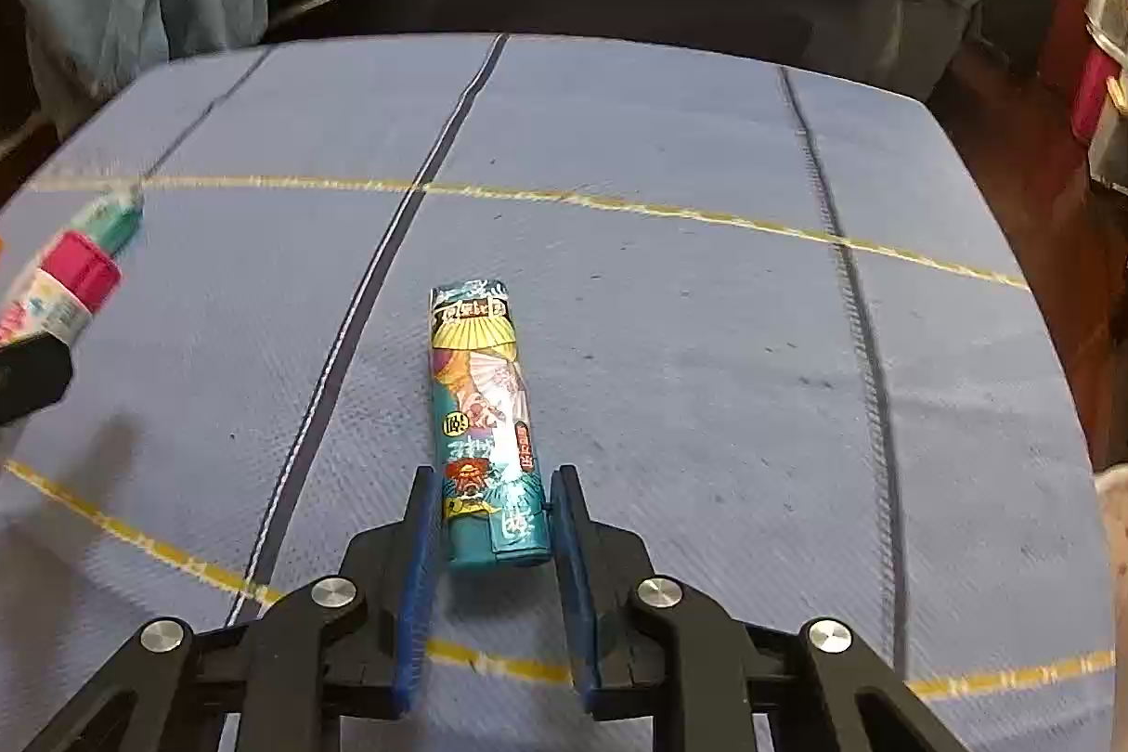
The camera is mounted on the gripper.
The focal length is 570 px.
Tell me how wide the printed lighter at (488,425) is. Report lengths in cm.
2.2 cm

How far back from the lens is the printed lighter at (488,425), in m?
0.127 m

